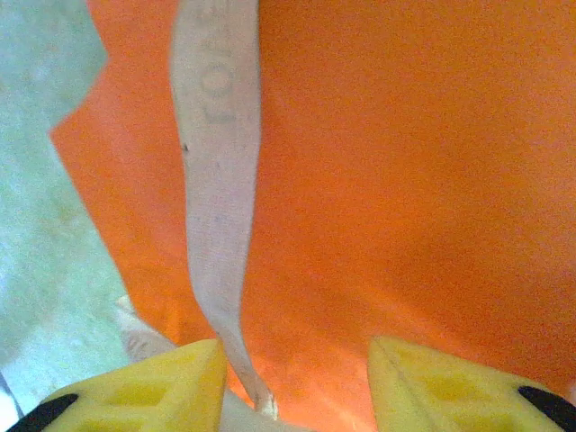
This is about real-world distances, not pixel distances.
How much distance lies between pixel 175,40 and pixel 25,122, point to point?
=> roughly 19.5 cm
Tell me the distance from the camera to pixel 25,122.
=> roughly 23.8 cm
Given pixel 49,329 and pixel 154,146, return the one farther from the camera.
=> pixel 49,329
depth check: pixel 175,40 beyond pixel 98,255?
=> no
How far is it from pixel 160,132 over to pixel 49,329?
=> roughly 33.8 cm
